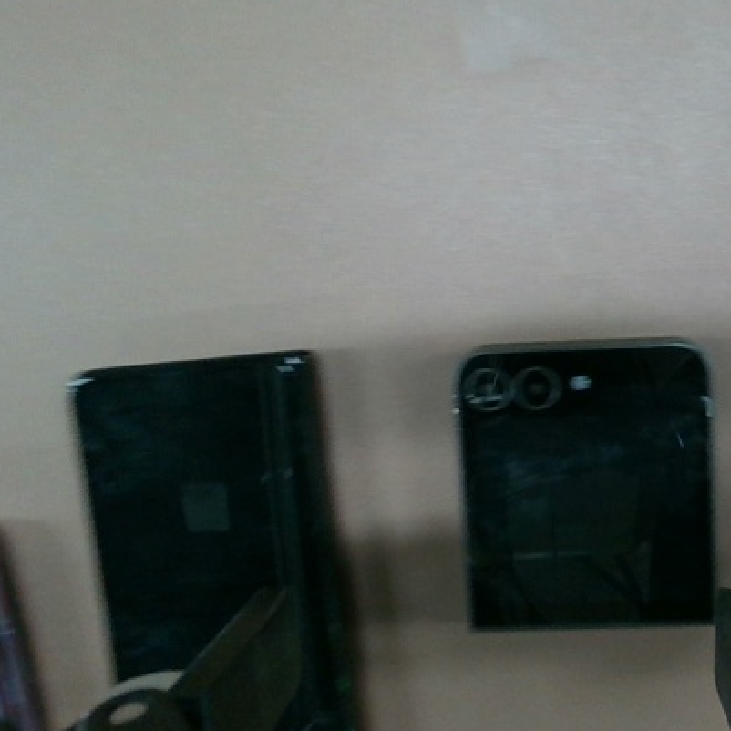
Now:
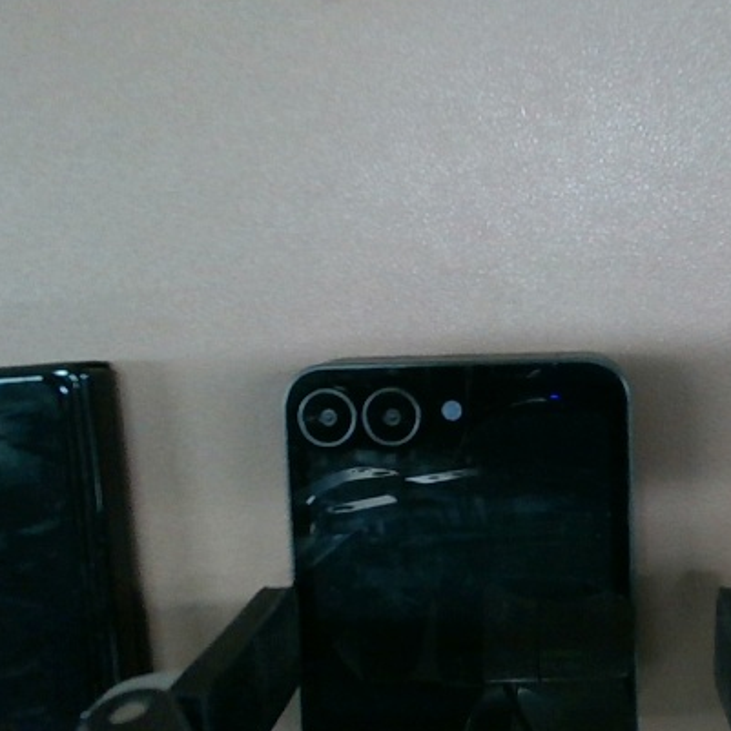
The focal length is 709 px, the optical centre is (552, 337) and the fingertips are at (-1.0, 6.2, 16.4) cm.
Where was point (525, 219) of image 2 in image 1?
[627, 237]
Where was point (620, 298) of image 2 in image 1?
[699, 295]
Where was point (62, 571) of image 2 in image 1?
[291, 505]
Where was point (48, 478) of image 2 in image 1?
[278, 439]
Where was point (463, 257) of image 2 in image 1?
[579, 267]
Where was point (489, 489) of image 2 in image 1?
[609, 439]
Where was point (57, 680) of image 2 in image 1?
[288, 584]
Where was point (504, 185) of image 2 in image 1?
[610, 211]
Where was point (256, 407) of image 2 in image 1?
[421, 381]
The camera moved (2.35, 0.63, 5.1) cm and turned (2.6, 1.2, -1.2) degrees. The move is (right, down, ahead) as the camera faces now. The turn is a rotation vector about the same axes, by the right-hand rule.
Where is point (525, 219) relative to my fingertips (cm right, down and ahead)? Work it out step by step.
In image 1: (627, 237)
Lens distortion: small
Corrected for the turn = (627, 237) rotated by (-2.6, -1.2, 1.2) degrees = (613, 271)
Shift in x = 613 - 525 = 88 px
Pixels from centre = 613 - 552 = 61 px
Depth = (focal length * move right - pixels from centre * move ahead) / shift = (709 * 2.35 - 61 * 5.1) / 88 = (1666.15 - 311.1) / 88 = 1355.05 / 88 = 15.4 cm
Right of the camera = (x - centre x) * depth / focal length = (525 - 552) * 15.4 / 709 = -0.6 cm
Down from the camera = (y - centre y) * depth / focal length = (219 - 337) * 15.4 / 709 = -2.6 cm
Offset = (right, down, depth) - fingertips = (-0.6, -2.6, 15.4) - (-1.0, 6.2, 16.4) = (0.4, -8.8, -1.0) cm
Would closing now pinch that exact spot? no
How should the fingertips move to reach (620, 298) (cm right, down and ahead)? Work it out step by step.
In image 1: (699, 295)
Lens distortion: small
Corrected for the turn = (699, 295) rotated by (-2.6, -1.2, 1.2) degrees = (684, 330)
Shift in x = 684 - 620 = 64 px
Pixels from centre = 684 - 552 = 132 px
Depth = (focal length * move right - pixels from centre * move ahead) / shift = (709 * 2.35 - 132 * 5.1) / 64 = (1666.15 - 673.2) / 64 = 992.95 / 64 = 15.5 cm
Right of the camera = (x - centre x) * depth / focal length = (620 - 552) * 15.5 / 709 = 1.5 cm
Down from the camera = (y - centre y) * depth / focal length = (298 - 337) * 15.5 / 709 = -0.9 cm
Offset = (right, down, depth) - fingertips = (1.5, -0.9, 15.5) - (-1.0, 6.2, 16.4) = (2.5, -7.1, -0.9) cm
Would closing now pinch that exact spot? no
